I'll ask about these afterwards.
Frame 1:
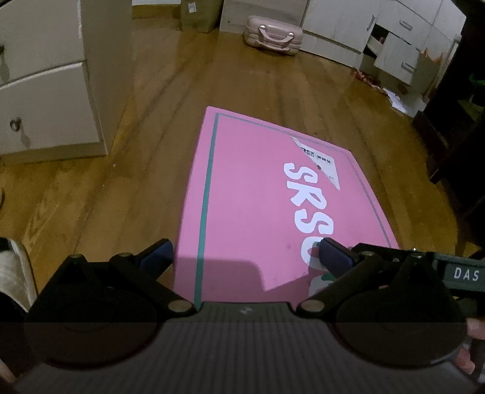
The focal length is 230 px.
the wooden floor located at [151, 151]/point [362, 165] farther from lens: point [362, 165]
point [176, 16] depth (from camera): 1.16 metres
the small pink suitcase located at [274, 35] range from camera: 0.85 metres
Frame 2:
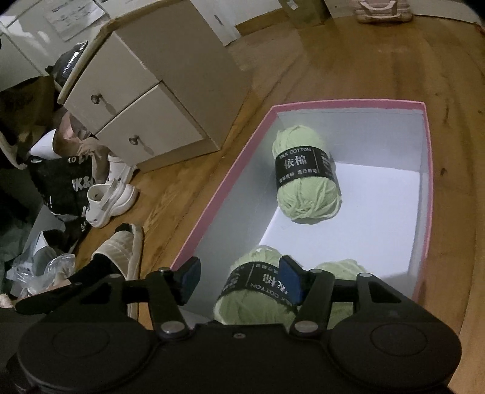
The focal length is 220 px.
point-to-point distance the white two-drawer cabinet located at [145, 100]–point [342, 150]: 0.37 metres
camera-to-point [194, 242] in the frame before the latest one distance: 0.13 metres
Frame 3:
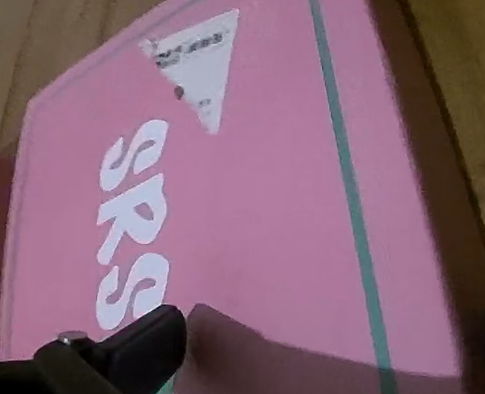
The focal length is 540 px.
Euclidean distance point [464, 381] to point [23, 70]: 0.45 metres
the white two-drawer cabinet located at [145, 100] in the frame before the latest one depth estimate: 0.39 metres
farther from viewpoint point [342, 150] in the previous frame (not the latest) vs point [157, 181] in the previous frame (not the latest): point [157, 181] in the previous frame (not the latest)
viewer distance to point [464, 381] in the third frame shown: 0.10 metres
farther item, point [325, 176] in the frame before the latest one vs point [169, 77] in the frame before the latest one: point [169, 77] in the frame before the latest one
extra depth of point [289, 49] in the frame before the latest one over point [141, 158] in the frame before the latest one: 0.14 metres
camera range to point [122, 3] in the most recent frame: 0.38 metres
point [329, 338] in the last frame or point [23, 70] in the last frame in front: point [329, 338] in the last frame
